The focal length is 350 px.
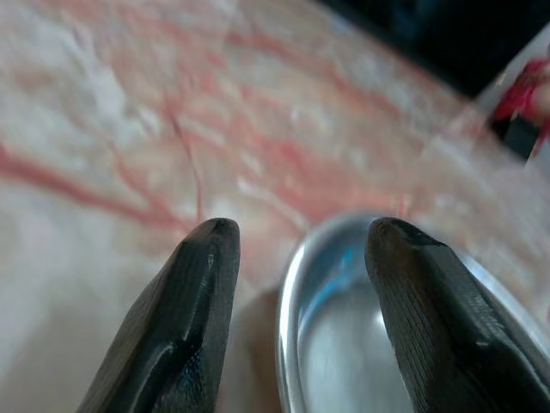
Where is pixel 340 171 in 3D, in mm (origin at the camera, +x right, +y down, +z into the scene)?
(54, -31, 302)

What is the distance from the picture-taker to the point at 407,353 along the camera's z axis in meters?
0.075

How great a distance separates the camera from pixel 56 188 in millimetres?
165

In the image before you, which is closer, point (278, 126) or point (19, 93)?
point (19, 93)

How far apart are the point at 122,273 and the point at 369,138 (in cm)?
30.3

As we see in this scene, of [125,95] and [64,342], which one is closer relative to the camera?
[64,342]

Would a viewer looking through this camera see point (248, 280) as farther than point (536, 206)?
No

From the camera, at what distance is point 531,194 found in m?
0.548

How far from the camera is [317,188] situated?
0.268 metres

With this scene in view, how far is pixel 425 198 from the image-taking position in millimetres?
348

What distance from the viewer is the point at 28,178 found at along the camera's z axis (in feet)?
0.532

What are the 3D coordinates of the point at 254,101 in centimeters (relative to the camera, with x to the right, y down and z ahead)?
(-2.1, -9.5, 31.2)

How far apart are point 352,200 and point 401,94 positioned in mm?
368

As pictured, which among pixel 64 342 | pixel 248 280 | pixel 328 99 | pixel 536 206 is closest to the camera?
pixel 64 342

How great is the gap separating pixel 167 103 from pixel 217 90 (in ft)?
0.190

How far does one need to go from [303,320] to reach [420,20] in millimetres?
958

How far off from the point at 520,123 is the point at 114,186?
801 millimetres

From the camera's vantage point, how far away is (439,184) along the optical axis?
39.1 centimetres

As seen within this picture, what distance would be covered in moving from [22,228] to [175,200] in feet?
0.234

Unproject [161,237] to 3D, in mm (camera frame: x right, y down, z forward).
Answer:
(-59, 15, 175)

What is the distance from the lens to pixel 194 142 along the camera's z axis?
0.236 m

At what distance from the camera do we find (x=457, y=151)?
50.8 centimetres

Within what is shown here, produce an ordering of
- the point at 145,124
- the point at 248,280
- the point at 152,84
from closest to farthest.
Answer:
the point at 248,280
the point at 145,124
the point at 152,84
